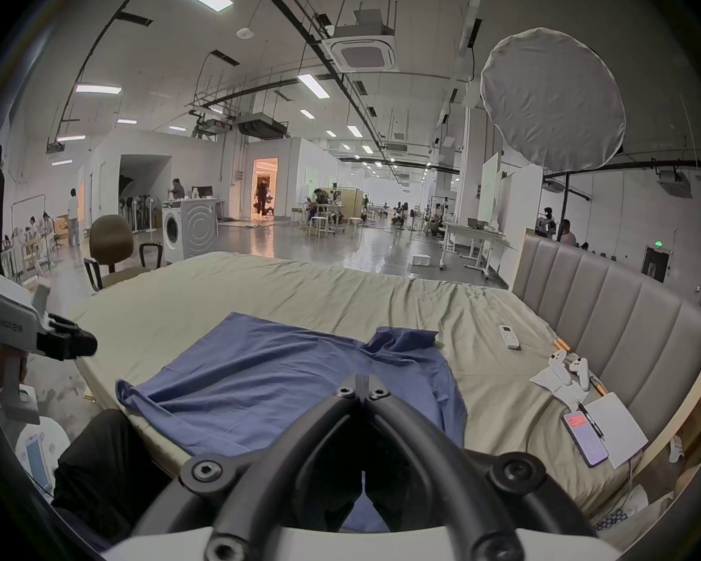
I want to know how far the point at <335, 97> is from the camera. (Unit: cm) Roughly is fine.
565 cm.
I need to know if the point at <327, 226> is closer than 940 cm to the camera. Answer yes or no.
Yes.
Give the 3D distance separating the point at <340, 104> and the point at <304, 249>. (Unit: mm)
5611 mm.
